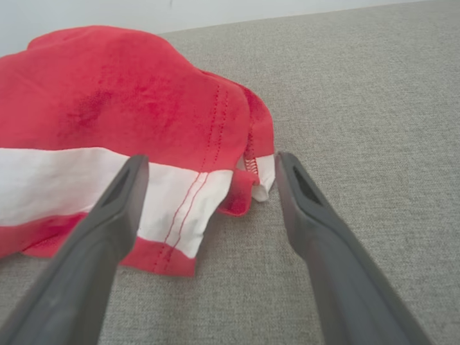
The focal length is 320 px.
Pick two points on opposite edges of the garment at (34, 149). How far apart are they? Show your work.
Actual span ≈ 11.2 cm
Edges: (24, 50), (45, 256)
Apparent span = √((45 − 24)² + (256 − 50)²) = 207 px
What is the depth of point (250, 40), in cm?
34.5
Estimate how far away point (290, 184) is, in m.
0.096
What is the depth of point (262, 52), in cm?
31.5
